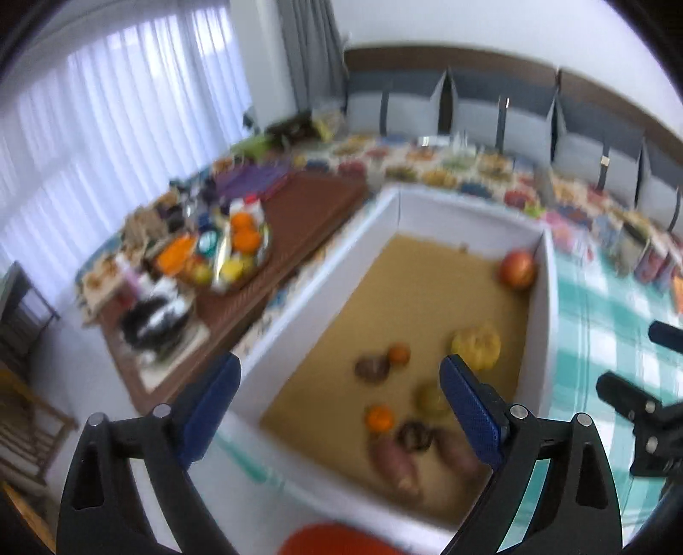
If you stretched a string from the white box at [544, 325] straight to the greenish fruit at [431, 399], how long would it be (millimetres)? Number only.

175

What's the camera depth reading for the brown round fruit at [372, 368] (millimetres)? Number only.

318

Determine whether the white box at [544, 325] is positioned farther from the camera than the red apple at [518, 270].

nope

Is it the point at [316, 69] or the greenish fruit at [431, 399] that's farther from the camera?

point at [316, 69]

How far away from the viewer does the yellow fruit at [477, 345] sit (millimetres)? Number only.

290

